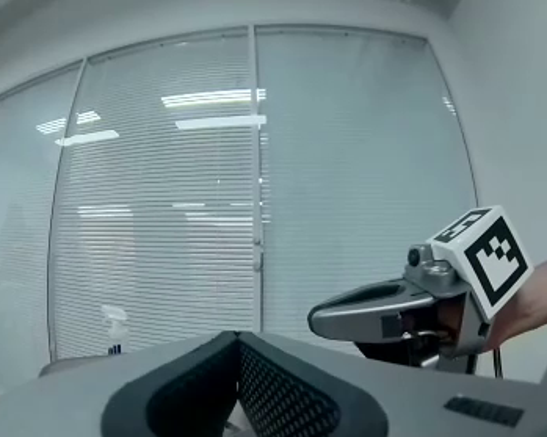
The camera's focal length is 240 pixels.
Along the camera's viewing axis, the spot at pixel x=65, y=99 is 1022 mm out.
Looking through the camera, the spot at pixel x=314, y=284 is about 930 mm away.
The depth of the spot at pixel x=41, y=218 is 906 mm.
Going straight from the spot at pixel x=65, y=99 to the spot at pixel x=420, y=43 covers 2226 mm.
